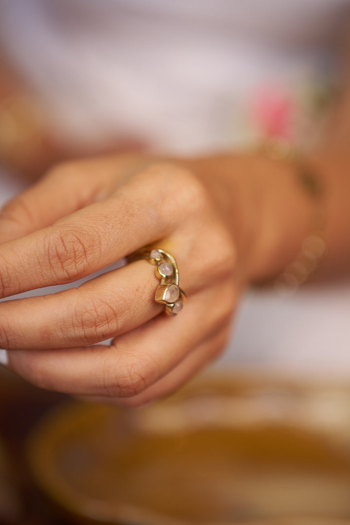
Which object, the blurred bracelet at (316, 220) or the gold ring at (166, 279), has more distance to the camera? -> The blurred bracelet.
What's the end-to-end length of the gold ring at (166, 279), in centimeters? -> Roughly 1.9 cm.
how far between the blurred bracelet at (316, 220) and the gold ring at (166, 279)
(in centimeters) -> Roughly 11.7 cm.
